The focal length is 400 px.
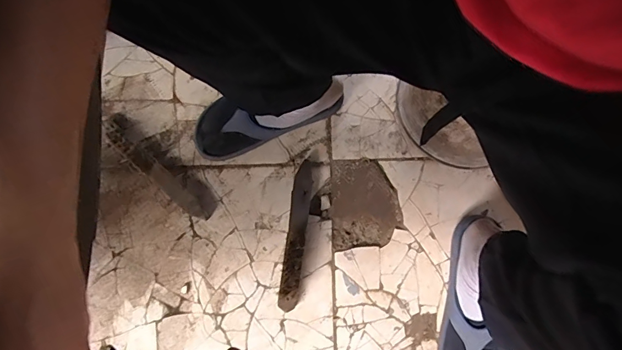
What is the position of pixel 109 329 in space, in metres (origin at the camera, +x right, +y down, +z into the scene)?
(-0.314, 0.241, 0.627)

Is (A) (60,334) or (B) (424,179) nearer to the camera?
(A) (60,334)

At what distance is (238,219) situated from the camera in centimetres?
66.3

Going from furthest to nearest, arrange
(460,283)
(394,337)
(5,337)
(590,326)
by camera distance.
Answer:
(394,337) → (460,283) → (590,326) → (5,337)

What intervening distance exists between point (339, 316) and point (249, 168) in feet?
0.913

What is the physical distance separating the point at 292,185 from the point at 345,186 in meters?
0.089

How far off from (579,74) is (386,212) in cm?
38.3

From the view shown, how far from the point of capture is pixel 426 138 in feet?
1.685

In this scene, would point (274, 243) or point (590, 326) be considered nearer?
point (590, 326)

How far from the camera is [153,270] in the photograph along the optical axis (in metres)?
0.648

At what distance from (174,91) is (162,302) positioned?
13.89 inches

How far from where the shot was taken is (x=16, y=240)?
0.744 feet

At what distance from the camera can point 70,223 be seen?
25.0 cm

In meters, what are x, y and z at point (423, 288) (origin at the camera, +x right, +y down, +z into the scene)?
(0.176, 0.179, 0.635)

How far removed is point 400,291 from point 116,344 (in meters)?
0.448

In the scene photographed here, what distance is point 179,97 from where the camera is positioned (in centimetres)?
70.1

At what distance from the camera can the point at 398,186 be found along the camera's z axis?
65.9 centimetres

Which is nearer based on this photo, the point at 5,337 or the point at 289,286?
the point at 5,337

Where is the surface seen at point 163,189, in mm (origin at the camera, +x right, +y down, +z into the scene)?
(-240, 24, 658)

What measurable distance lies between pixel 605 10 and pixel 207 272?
0.589 metres

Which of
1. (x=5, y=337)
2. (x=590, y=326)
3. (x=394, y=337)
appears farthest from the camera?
(x=394, y=337)

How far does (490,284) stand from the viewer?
462mm

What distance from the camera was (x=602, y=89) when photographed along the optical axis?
0.310 meters
